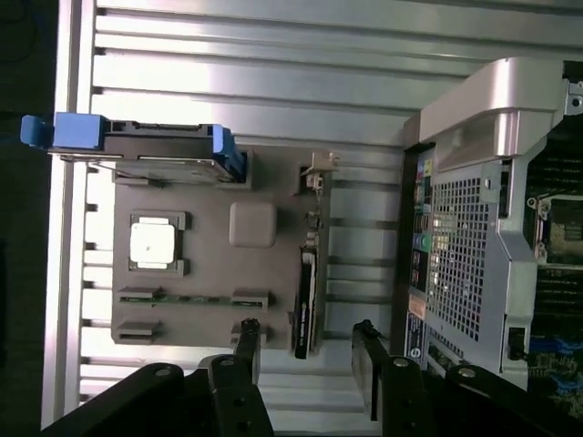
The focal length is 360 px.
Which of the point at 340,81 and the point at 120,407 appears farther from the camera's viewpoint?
the point at 340,81

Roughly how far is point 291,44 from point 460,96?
0.644 ft

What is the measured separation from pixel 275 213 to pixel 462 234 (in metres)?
0.144

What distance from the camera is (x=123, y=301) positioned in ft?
1.120

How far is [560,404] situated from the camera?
1.202 ft

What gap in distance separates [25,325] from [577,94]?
1.508m

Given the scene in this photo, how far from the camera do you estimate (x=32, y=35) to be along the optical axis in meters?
1.165

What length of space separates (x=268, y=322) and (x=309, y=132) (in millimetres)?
202

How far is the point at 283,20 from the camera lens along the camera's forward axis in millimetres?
369

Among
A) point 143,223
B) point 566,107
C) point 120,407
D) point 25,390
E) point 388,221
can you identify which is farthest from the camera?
point 25,390

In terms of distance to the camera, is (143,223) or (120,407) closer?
(120,407)

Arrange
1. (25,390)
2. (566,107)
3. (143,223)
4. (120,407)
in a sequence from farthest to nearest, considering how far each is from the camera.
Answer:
(25,390)
(143,223)
(566,107)
(120,407)

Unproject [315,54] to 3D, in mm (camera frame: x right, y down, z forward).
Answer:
(26, -175, 370)

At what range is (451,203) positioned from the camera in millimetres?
285

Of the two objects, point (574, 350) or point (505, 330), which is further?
point (574, 350)

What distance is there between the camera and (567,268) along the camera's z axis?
0.362 metres

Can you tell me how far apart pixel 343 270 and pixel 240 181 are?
0.143 metres

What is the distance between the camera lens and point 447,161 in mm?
301

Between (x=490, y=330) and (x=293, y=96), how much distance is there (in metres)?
0.276

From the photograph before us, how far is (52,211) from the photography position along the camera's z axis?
0.366 meters

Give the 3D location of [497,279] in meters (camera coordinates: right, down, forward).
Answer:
(0.127, 0.035, 0.219)

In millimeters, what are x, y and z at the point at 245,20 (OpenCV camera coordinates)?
(-47, -209, 368)

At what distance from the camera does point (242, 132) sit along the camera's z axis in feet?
1.213
